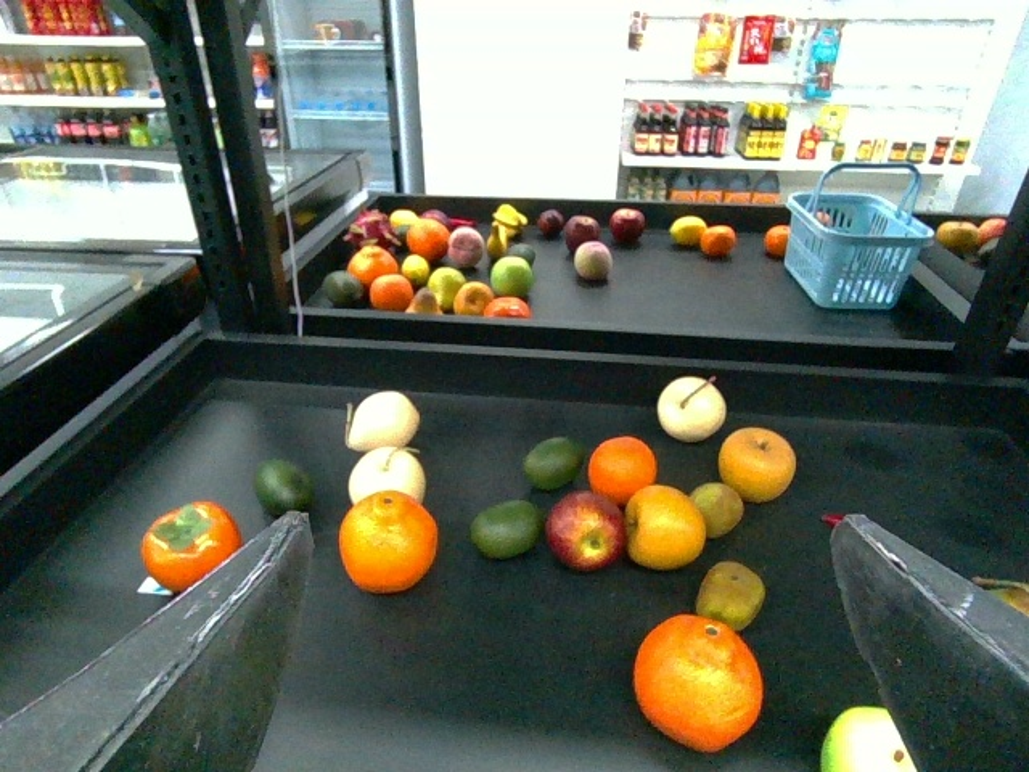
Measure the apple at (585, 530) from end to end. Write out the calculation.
Real size ~ 8.2 cm
Edge pixels: (578, 490), (592, 569)
Apparent size = sqrt((592 - 578)**2 + (569 - 490)**2) = 80 px
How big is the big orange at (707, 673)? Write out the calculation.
Real size ~ 9.7 cm
Edge pixels: (655, 726), (742, 638)
Apparent size = sqrt((742 - 655)**2 + (726 - 638)**2) = 124 px
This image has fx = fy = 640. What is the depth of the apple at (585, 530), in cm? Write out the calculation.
Depth = focal length * real size / apparent size = 640 * 8.2 / 80 = 65.6 cm
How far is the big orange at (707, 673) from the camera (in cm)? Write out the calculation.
Depth = focal length * real size / apparent size = 640 * 9.7 / 124 = 50.1 cm
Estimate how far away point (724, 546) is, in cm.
69.4
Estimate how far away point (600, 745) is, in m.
0.511
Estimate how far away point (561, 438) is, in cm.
80.5
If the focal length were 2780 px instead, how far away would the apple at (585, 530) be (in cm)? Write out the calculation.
Depth = focal length * real size / apparent size = 2780 * 8.2 / 80 = 284.9 cm
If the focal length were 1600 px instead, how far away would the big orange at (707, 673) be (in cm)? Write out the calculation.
Depth = focal length * real size / apparent size = 1600 * 9.7 / 124 = 125.2 cm
